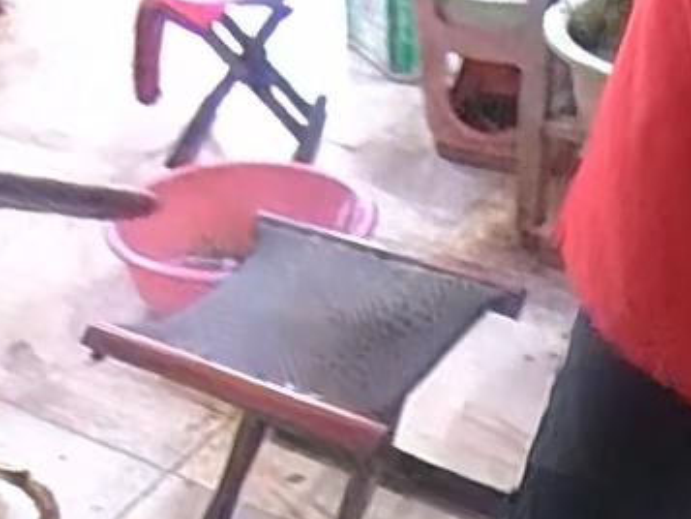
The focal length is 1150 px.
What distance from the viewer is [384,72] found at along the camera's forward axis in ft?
8.05

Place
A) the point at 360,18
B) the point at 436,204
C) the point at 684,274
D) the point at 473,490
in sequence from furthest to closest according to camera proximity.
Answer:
the point at 360,18, the point at 436,204, the point at 473,490, the point at 684,274

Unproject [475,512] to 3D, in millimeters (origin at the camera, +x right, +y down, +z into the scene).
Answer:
(141, 274, 1233)

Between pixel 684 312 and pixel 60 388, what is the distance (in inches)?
42.33

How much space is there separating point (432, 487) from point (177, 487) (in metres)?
0.29

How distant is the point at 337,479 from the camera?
1.30 m

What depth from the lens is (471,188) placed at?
6.422 ft

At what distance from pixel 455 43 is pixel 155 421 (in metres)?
0.89

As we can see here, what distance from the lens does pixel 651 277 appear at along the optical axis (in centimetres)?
58.3

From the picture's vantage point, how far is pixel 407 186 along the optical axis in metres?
2.02

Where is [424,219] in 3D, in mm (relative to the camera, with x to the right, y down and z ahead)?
(135, -67, 1943)

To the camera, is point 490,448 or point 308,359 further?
point 490,448

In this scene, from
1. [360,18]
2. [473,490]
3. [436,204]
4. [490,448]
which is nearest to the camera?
[473,490]

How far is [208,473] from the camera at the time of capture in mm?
1316

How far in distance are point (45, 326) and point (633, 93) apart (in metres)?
1.16

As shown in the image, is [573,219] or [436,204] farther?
[436,204]

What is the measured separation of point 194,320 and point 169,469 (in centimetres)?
30.6

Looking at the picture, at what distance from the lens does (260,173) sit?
1.82m

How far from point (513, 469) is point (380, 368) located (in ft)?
1.56

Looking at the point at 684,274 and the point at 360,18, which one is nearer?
the point at 684,274

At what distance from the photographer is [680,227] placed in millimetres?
567

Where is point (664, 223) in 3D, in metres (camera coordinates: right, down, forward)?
(0.162, -0.018, 0.575)

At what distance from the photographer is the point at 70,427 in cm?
140.7
